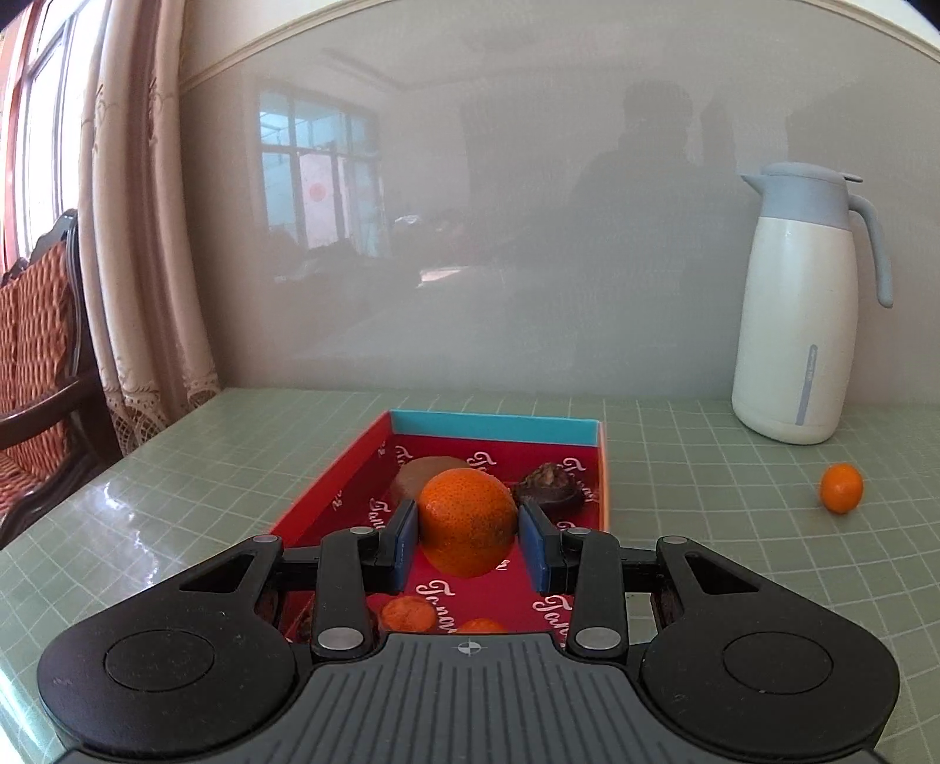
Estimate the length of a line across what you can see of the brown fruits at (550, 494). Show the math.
Actual size ≈ 3.8 cm
Edges: (533, 471), (566, 515)
Size in the image = √((566 - 533)² + (515 - 471)²) = 55 px
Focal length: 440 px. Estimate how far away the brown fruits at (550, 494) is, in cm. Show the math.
Distance from the camera = focal length · actual size / size in the image = 440 · 3.8 / 55 = 30.4 cm
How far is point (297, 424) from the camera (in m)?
0.462
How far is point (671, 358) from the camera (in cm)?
46.0
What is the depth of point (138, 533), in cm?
27.9
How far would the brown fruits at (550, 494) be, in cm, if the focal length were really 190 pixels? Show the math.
Distance from the camera = focal length · actual size / size in the image = 190 · 3.8 / 55 = 13.1 cm
